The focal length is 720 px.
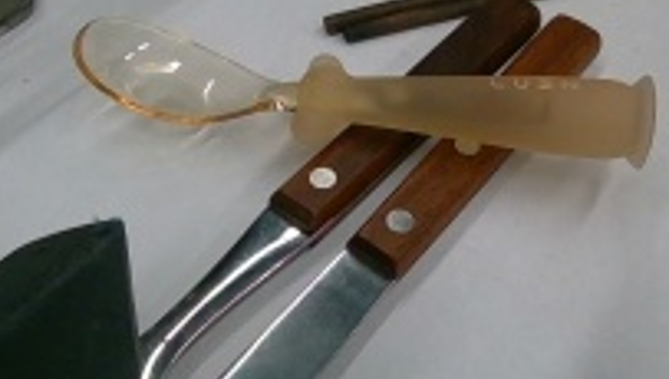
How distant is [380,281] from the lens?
14.8cm

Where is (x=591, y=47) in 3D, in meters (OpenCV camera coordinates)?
(0.070, -0.039, 0.187)

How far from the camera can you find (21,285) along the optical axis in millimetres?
69

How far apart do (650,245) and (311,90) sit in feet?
0.280

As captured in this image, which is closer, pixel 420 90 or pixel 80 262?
pixel 80 262

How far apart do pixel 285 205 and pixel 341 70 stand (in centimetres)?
3.4

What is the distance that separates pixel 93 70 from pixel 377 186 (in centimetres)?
6.7

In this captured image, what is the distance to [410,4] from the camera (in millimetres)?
204

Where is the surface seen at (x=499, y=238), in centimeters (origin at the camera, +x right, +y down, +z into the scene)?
(3.8, 1.1, 15.8)

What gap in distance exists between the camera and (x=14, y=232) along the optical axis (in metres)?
0.160

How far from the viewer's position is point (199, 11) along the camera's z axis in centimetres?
20.8

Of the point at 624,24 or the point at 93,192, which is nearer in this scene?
the point at 93,192

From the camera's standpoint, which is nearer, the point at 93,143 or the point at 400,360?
the point at 400,360

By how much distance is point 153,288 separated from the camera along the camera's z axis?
151 mm

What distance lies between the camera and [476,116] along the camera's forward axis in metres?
0.155

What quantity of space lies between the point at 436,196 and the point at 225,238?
0.047m

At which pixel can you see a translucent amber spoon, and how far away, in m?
(383,97), 0.159 m

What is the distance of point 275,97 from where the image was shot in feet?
0.550
